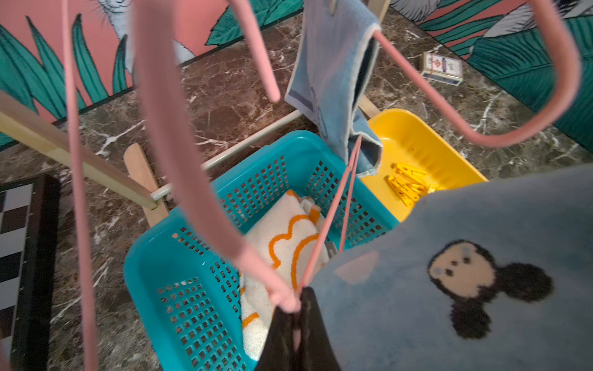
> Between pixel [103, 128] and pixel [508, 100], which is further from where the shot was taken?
pixel [508, 100]
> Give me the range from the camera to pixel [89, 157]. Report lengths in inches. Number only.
8.4
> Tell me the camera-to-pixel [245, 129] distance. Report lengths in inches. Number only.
15.5
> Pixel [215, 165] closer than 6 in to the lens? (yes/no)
no
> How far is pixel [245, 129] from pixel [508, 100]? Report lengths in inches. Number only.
23.1
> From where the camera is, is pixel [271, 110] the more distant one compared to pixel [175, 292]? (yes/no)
yes
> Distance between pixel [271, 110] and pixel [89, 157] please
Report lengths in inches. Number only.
11.2
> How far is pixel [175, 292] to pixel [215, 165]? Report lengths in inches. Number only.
7.4
